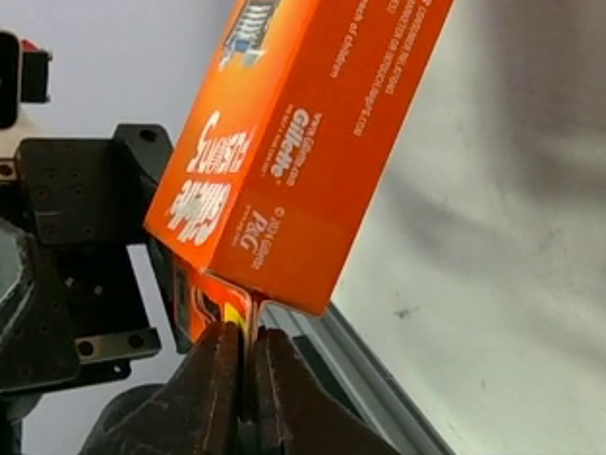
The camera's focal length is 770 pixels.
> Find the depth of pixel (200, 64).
Looks like 645 millimeters.
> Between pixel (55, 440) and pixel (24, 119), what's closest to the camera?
Closer: pixel (24, 119)
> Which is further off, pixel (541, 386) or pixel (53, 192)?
I think pixel (53, 192).
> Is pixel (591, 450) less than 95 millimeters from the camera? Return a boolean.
false
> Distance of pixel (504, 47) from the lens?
The camera is 224 millimeters from pixel (504, 47).
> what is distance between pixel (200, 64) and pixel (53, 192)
Close to 376 millimeters.
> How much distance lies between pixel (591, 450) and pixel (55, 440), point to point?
Roughly 610 millimeters.
